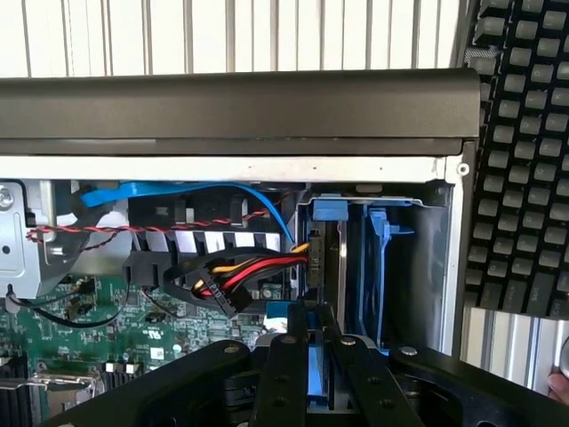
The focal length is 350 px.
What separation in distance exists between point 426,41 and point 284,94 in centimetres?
22.2

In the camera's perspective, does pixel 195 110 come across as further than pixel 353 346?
Yes

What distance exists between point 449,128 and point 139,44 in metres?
0.304

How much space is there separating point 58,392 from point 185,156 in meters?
0.342

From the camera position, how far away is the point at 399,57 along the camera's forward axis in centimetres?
30.7

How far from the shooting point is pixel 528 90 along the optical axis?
0.267 m

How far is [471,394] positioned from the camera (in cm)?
8.3

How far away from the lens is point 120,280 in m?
0.337

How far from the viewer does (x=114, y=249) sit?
0.346 m

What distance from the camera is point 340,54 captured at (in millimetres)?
312

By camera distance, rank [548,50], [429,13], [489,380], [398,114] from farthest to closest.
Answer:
[429,13]
[548,50]
[398,114]
[489,380]

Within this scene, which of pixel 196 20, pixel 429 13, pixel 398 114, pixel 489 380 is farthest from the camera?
pixel 196 20

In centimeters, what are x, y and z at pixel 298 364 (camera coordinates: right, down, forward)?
(0.4, 3.9, 9.1)

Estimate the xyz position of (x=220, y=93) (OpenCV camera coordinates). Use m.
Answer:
(-0.027, -0.053, 0.151)

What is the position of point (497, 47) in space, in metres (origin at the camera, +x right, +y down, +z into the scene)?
(0.165, -0.132, 0.268)

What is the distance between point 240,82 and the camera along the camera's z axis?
0.152 meters

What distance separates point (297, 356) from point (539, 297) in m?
0.282

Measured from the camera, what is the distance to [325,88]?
14.7 centimetres

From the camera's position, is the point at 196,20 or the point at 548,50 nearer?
the point at 548,50

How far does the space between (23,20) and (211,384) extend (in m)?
0.408

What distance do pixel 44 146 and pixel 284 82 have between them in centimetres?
11.7

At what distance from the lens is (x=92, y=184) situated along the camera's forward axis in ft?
0.618

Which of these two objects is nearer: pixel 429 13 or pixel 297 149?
pixel 297 149
